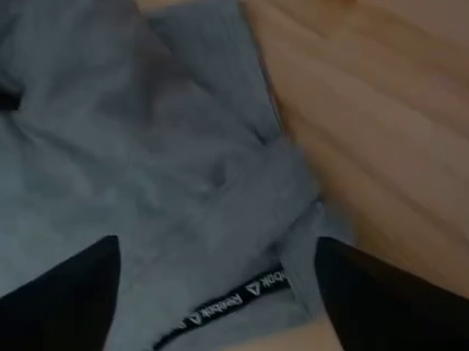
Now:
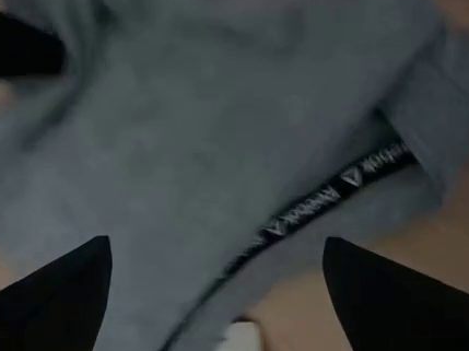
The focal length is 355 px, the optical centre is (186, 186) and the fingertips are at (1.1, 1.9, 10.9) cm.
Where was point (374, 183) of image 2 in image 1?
[265, 296]
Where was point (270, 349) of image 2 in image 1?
out of view
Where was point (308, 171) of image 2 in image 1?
[221, 283]
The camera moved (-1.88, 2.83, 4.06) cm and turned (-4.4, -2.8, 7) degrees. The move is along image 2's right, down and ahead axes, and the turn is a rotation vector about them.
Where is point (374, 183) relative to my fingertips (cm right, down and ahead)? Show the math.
In image 1: (265, 296)
Lens distortion: small
Without the rotation = (265, 296) rotated by (4.4, 2.8, -7) degrees = (293, 257)
Parallax in x = 293 - 374 = -81 px
Pixels from centre = 293 - 186 = 107 px
Depth = (focal length * move right - pixels from centre * move ahead) / parallax = (355 * (-1.88) - 107 * 4.06) / (-81) = (-667.4 - 434.42) / (-81) = -1101.82 / (-81) = 13.6 cm
Right of the camera = (x - centre x) * depth / focal length = (374 - 186) * 13.6 / 355 = 7.2 cm
Down from the camera = (y - centre y) * depth / focal length = (183 - 186) * 13.6 / 355 = -0.1 cm
Offset = (right, down, depth) - fingertips = (7.2, -0.1, 13.6) - (1.1, 1.9, 10.9) = (6.1, -2.0, 2.7) cm
Between the fingers? no
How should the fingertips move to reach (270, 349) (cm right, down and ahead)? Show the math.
In image 1: out of view, so can't triangulate
Estimated depth ≈ 15.7 cm
Right of the camera = (x - centre x) * depth / focal length = (270 - 186) * 15.7 / 355 = 3.7 cm
Down from the camera = (y - centre y) * depth / focal length = (349 - 186) * 15.7 / 355 = 7.2 cm
Offset = (right, down, depth) - fingertips = (3.7, 7.2, 15.7) - (1.1, 1.9, 10.9) = (2.6, 5.3, 4.8) cm
Between the fingers? no
